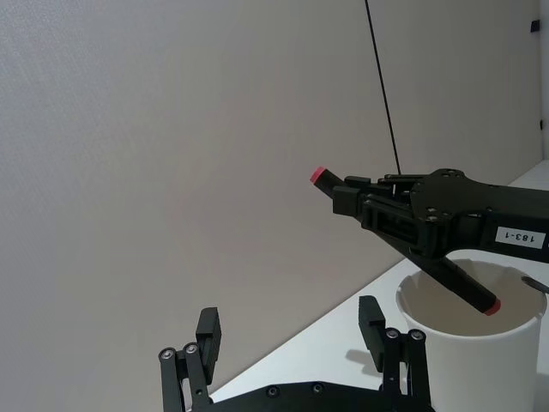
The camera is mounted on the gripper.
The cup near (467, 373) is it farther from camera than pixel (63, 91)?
No.
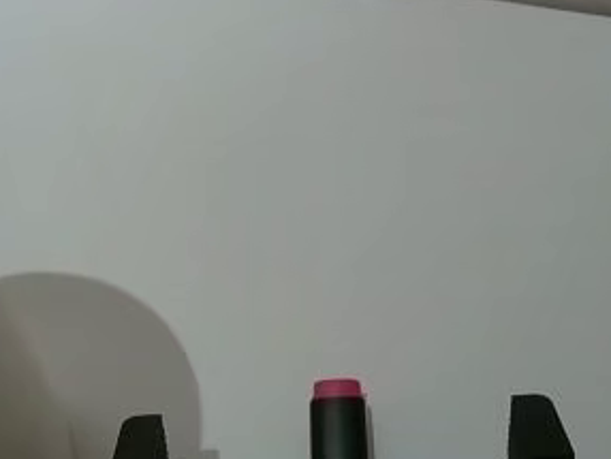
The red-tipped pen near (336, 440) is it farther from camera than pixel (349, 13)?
No.
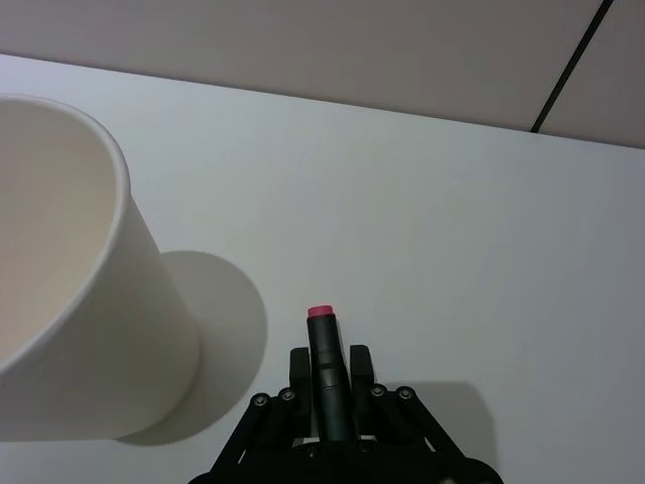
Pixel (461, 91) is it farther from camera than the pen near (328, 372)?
Yes.
